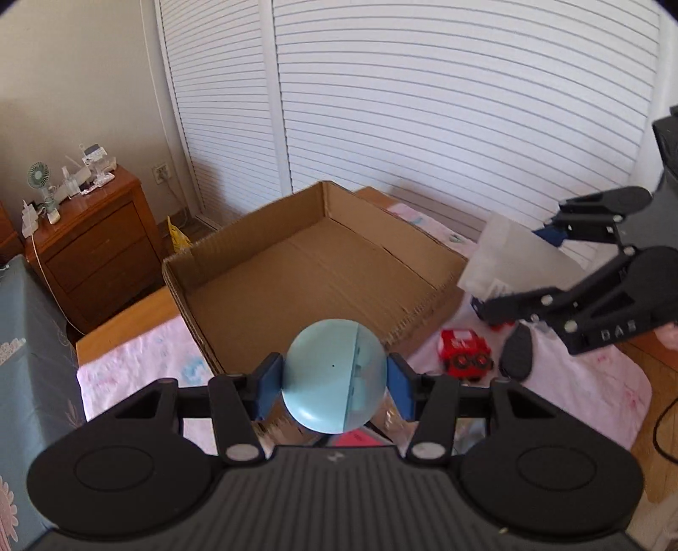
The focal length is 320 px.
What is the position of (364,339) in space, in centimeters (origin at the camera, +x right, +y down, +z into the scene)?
(1.4, 2.5, 14.4)

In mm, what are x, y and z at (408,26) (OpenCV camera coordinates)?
(122, -431, 383)

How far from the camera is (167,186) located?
1.331 metres

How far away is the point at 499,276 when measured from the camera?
0.178 metres

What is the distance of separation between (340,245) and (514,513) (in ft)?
1.303

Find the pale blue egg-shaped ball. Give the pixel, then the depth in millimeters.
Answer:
(335, 375), 132 millimeters

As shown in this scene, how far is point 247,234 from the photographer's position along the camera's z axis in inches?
15.63

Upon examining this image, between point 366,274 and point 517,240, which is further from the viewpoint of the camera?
point 366,274

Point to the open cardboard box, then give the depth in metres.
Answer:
[322, 271], 0.387 metres

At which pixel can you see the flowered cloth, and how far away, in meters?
[593,390], 0.253 meters

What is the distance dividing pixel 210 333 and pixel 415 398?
0.284 metres

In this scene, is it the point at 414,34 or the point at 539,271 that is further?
the point at 414,34

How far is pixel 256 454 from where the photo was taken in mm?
59

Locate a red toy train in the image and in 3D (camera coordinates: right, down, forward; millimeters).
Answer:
[464, 354], at (125, 68, 283)

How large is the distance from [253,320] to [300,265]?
0.098 meters

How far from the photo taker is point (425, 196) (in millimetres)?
597

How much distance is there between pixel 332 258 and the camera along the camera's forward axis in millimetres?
404

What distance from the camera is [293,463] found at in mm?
56

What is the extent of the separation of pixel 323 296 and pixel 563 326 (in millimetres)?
261

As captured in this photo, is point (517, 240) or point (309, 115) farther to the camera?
point (309, 115)

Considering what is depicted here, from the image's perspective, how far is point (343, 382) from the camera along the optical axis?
0.131m
